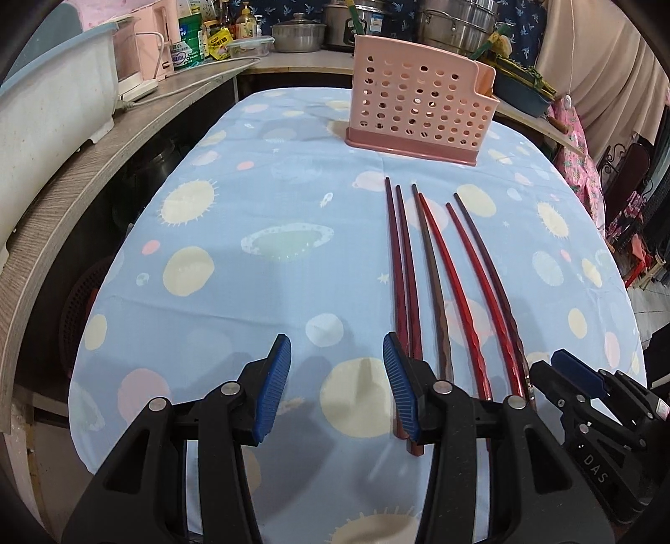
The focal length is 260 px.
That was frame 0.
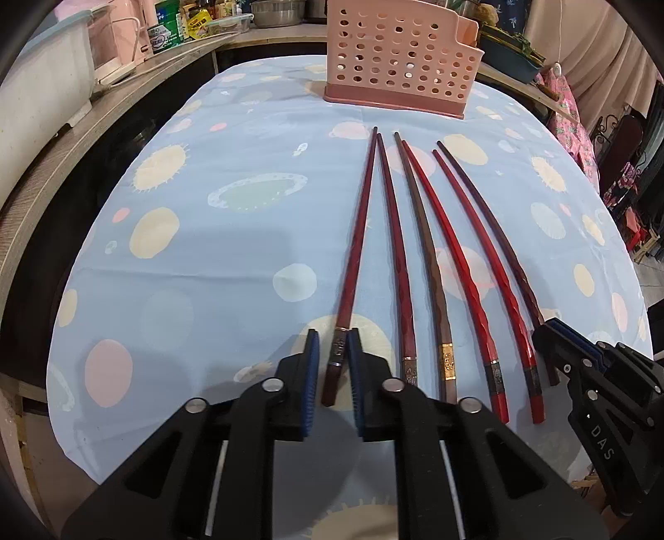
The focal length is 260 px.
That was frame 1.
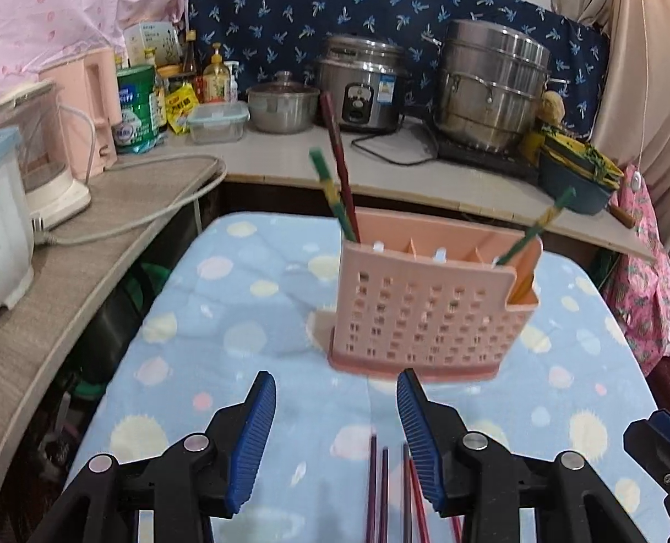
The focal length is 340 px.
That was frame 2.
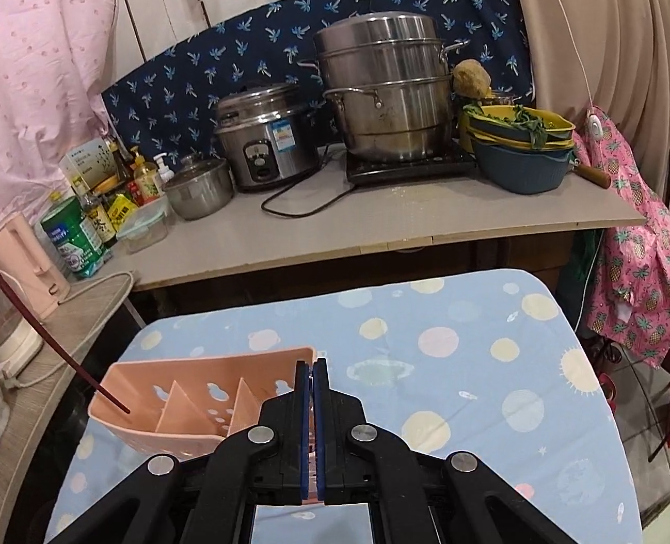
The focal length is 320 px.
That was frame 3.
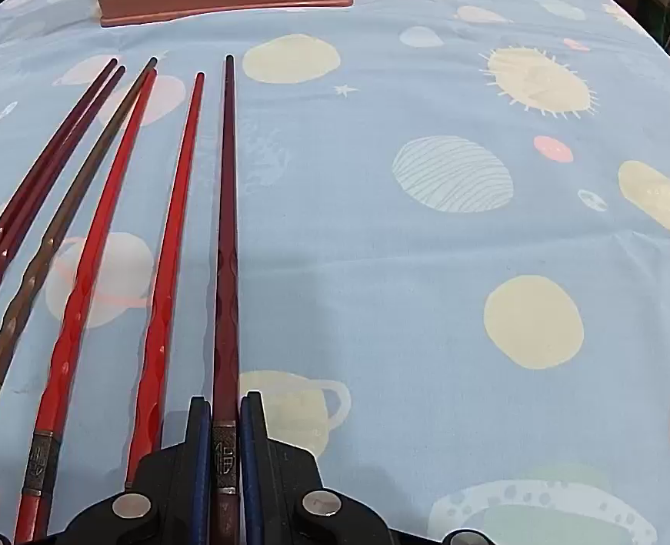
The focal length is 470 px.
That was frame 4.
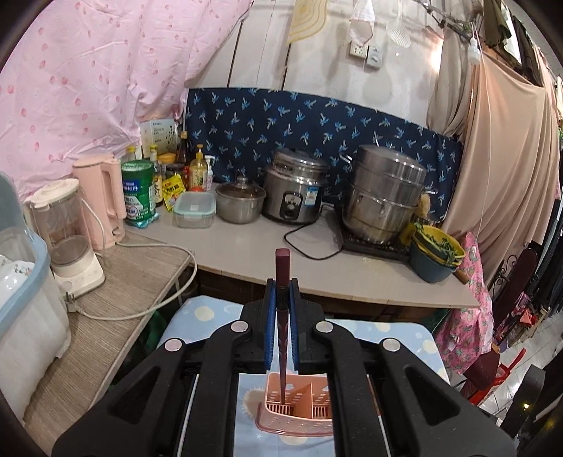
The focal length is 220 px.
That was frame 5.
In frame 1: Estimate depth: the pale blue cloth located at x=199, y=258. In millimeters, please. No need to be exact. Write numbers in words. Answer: One hundred forty-eight millimetres.
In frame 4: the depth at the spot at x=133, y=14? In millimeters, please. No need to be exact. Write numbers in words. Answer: Two hundred eighty-eight millimetres.
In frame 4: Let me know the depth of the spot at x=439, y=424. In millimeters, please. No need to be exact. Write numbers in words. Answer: One hundred twenty-five millimetres.
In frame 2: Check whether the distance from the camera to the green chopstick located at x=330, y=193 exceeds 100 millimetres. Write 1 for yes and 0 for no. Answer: 1
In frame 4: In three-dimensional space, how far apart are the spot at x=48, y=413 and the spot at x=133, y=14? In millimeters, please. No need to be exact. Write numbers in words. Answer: Two hundred ninety-four millimetres.
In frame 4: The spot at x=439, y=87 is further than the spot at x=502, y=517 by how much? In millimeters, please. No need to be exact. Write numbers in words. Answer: One hundred fifteen millimetres.
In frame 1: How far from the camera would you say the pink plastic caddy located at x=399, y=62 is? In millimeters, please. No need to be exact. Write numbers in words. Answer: Two hundred seven millimetres.
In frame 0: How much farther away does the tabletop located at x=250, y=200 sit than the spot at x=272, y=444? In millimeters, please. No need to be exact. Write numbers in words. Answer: One hundred nine millimetres.
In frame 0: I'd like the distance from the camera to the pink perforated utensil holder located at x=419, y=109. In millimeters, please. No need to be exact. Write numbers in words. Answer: Two hundred forty-five millimetres.
